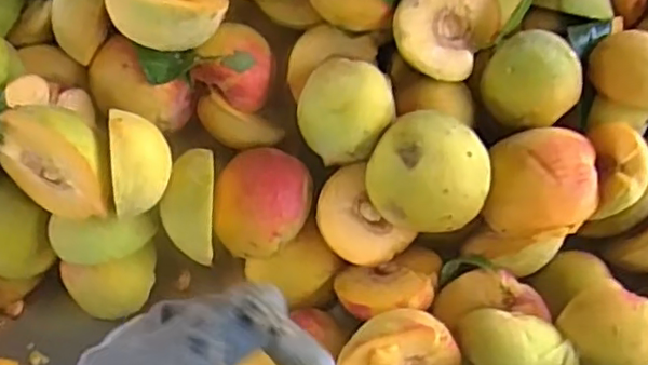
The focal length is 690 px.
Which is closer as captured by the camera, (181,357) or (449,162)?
(181,357)

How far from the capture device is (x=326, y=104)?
397 mm

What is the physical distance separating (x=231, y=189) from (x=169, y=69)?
0.263ft

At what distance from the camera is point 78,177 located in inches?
14.39

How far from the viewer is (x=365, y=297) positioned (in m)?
0.394

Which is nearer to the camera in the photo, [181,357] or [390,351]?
[181,357]

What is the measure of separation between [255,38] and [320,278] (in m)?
0.152

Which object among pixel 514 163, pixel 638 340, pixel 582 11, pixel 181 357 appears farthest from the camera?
pixel 582 11

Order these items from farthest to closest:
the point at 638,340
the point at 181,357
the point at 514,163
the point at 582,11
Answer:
1. the point at 582,11
2. the point at 514,163
3. the point at 638,340
4. the point at 181,357

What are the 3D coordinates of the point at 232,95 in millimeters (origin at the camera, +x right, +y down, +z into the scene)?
(-55, -52, 414)

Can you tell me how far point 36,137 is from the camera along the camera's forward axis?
362 mm

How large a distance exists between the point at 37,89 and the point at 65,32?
0.124 ft

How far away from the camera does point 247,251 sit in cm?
41.1

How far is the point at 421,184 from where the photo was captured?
0.379 m

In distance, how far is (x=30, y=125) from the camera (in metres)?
0.358

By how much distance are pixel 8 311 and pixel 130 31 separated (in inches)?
7.92

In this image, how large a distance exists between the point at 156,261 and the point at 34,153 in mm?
103

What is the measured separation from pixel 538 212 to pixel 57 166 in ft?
0.869

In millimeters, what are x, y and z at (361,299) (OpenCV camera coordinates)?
(21, 67, 393)

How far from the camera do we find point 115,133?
0.362m

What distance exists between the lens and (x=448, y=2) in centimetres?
40.3

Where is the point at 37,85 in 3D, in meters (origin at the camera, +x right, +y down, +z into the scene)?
(-0.169, -0.057, 0.406)

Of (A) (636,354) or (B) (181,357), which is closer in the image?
(B) (181,357)
